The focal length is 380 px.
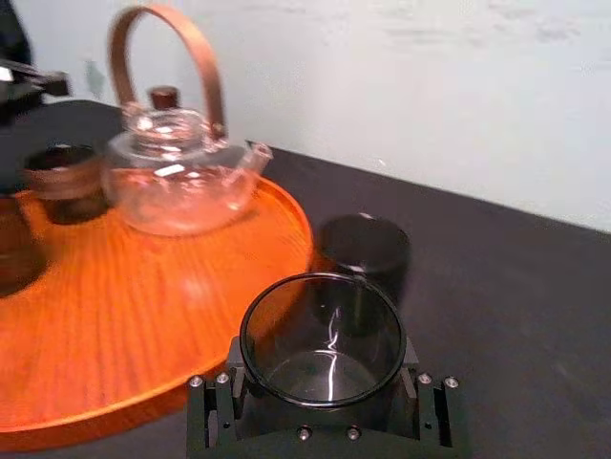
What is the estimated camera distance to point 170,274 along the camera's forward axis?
30.8 centimetres

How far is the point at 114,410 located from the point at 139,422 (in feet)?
0.058

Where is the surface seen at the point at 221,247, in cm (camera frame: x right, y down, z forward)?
(-7.7, 1.1, 34.0)

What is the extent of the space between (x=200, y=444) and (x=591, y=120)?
40.8 centimetres

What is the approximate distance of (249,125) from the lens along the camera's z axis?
578 mm

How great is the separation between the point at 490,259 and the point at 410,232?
0.245ft

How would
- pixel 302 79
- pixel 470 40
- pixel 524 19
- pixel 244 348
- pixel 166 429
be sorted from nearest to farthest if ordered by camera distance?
pixel 244 348
pixel 166 429
pixel 524 19
pixel 470 40
pixel 302 79

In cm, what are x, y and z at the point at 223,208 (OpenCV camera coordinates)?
(-7.6, -2.4, 34.3)

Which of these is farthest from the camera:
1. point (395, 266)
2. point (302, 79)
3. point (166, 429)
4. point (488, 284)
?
point (302, 79)

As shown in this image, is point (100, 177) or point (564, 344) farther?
point (100, 177)

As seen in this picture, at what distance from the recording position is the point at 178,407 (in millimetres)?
210

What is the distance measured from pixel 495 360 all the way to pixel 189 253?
0.824 ft

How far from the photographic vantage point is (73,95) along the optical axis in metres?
0.842

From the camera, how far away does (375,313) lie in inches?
7.16

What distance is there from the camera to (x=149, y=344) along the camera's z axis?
0.248m

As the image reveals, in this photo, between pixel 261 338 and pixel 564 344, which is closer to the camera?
pixel 261 338

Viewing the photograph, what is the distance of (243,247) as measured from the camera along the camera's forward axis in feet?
1.115

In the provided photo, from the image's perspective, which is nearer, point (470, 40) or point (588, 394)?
point (588, 394)

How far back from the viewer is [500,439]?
0.196 metres

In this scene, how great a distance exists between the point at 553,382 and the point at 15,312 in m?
0.367

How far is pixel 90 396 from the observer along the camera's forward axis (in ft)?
0.708

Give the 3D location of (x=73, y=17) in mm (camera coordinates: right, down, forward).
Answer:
(-449, -416, 713)

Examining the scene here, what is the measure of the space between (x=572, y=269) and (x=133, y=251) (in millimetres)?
382
